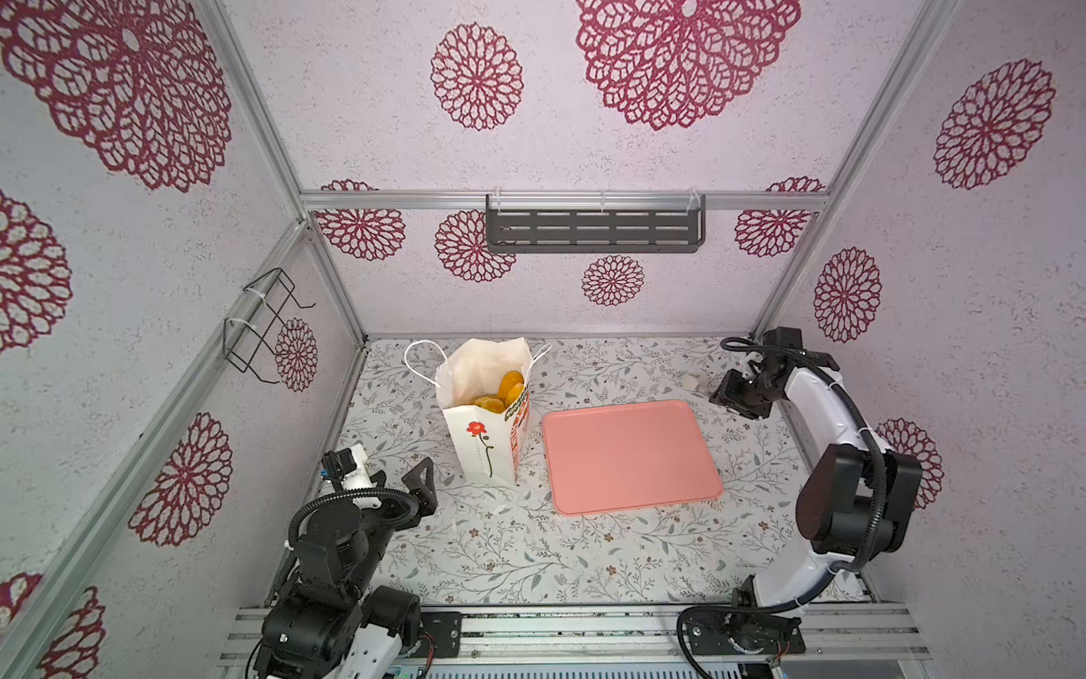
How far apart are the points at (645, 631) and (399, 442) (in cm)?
66.8
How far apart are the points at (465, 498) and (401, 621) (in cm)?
30.5
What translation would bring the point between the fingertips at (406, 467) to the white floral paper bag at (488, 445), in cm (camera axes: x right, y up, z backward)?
11.1, 1.0, -16.1
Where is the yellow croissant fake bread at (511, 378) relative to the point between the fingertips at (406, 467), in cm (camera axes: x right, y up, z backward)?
14.8, 14.1, -27.7
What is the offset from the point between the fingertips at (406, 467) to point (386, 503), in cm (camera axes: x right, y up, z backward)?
0.6, -2.7, 10.2
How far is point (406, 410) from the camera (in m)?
1.075
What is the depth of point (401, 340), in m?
1.238
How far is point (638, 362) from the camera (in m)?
1.178
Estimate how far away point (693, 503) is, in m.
0.916
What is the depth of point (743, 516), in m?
0.908
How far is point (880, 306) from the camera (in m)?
0.843
